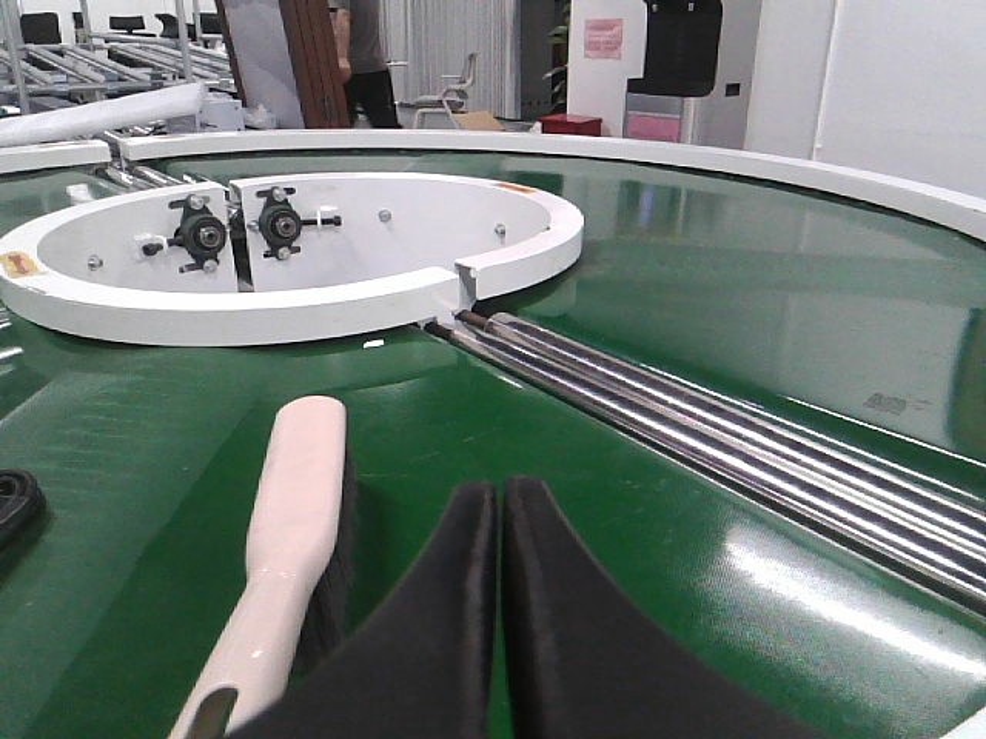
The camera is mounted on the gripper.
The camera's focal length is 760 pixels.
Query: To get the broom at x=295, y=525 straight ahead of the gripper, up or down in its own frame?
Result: Move down.
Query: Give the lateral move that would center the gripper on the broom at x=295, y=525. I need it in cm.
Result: Should be 8.0 centimeters to the left.
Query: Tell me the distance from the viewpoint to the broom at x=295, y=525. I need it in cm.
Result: The broom at x=295, y=525 sits about 31.5 centimeters away.
